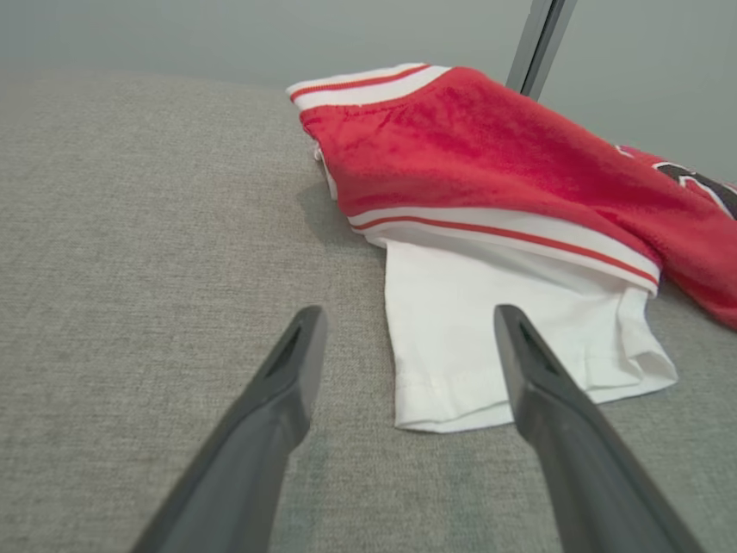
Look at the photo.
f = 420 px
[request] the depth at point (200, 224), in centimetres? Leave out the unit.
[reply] 20.4
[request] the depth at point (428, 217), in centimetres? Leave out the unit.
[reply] 18.7
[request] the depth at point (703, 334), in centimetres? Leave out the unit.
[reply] 18.5
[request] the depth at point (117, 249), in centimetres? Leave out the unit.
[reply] 18.8
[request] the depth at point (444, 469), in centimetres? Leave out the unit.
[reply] 13.7
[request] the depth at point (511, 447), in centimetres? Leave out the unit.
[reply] 14.3
